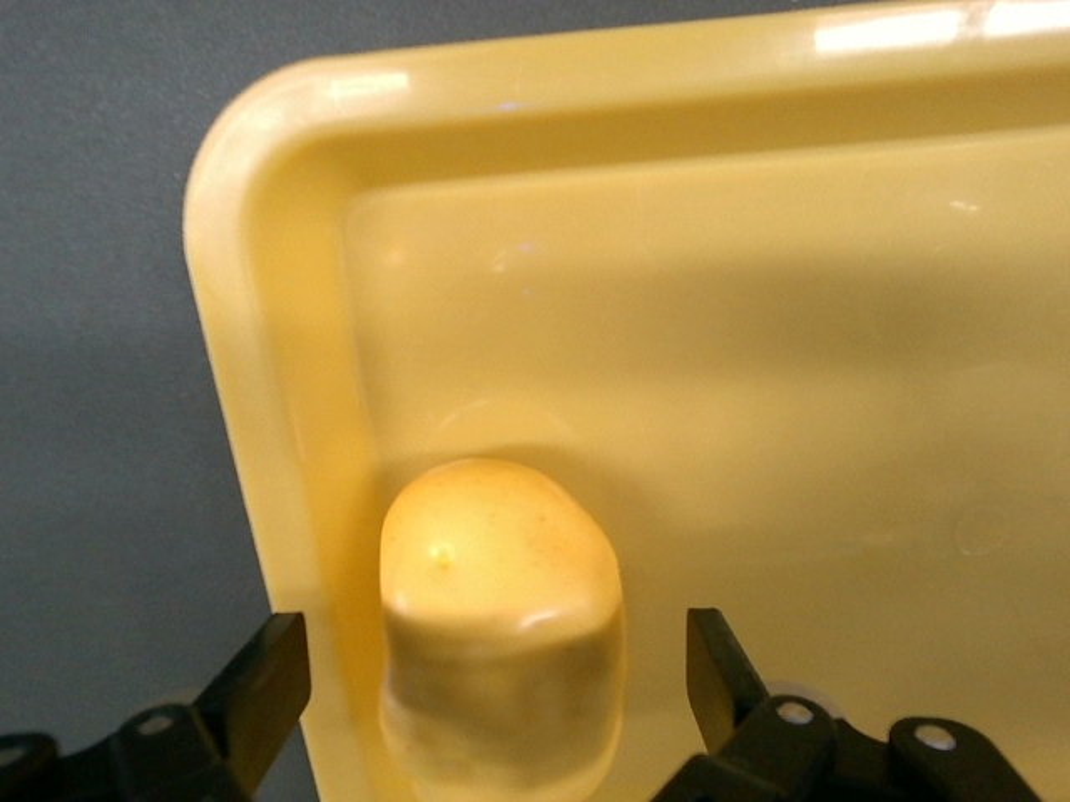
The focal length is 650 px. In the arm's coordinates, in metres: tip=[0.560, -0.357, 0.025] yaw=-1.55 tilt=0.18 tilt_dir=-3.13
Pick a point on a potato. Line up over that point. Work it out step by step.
Potato: at (497, 645)
Going straight down, the gripper lands at: (499, 653)
Offset right in the picture ≈ 0.001 m
Offset up in the picture ≈ 0.014 m
Picture right, in the arm's axes = (cos(yaw), sin(yaw)) = (cos(-1.55), sin(-1.55)) = (0.021, -1.000)
Picture up, in the arm's axes = (-sin(yaw), cos(yaw)) = (1.000, 0.021)
Move = offset right * picture right + offset up * picture up = 0.001 * (0.021, -1.000) + 0.014 * (1.000, 0.021) = (0.014, -0.001) m
New position = tip + move = (0.560, -0.357) + (0.014, -0.001) = (0.574, -0.358) m
Length of the move = sqrt(0.014^2 + (-0.001)^2) = 0.014 m
Lined up before moving (within 0.02 m)? 0.014 < 0.02, so yes
